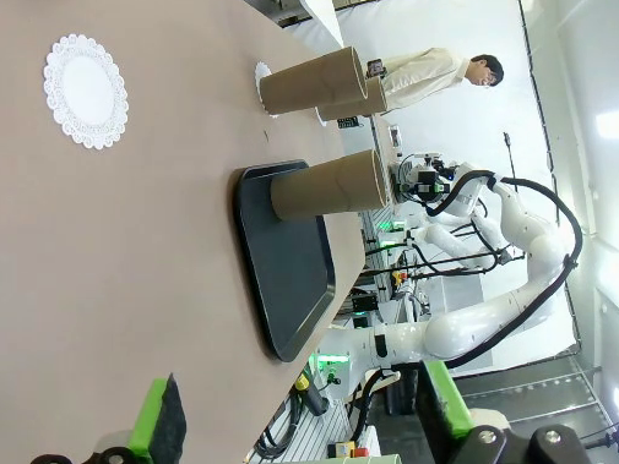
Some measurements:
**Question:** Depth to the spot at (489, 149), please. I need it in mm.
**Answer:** 3392

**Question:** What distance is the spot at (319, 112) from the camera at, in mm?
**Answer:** 1036

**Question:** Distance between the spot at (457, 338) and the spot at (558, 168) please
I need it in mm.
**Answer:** 3504

